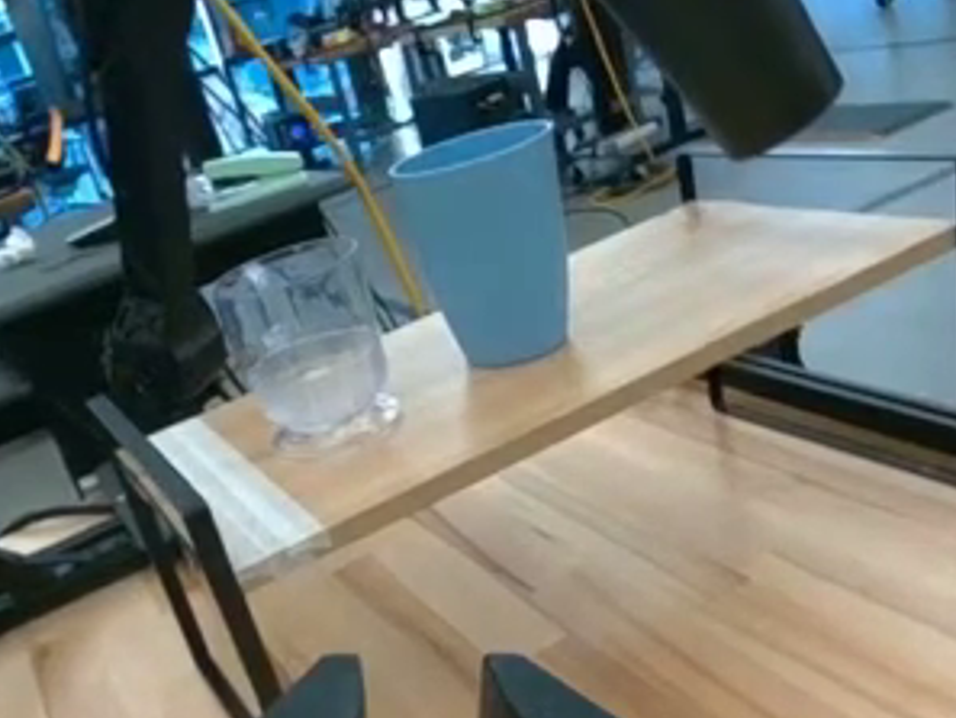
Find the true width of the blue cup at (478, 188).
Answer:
74 millimeters
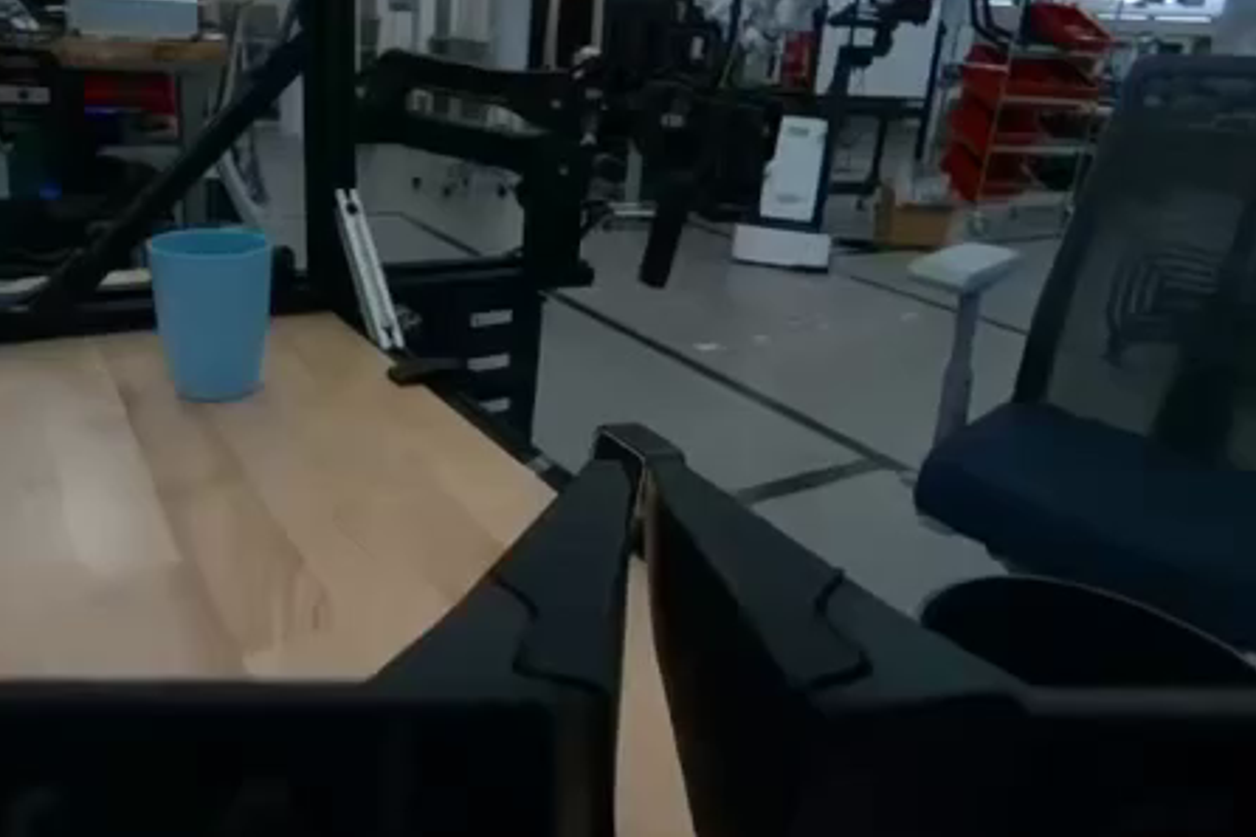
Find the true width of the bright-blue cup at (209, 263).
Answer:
73 millimeters
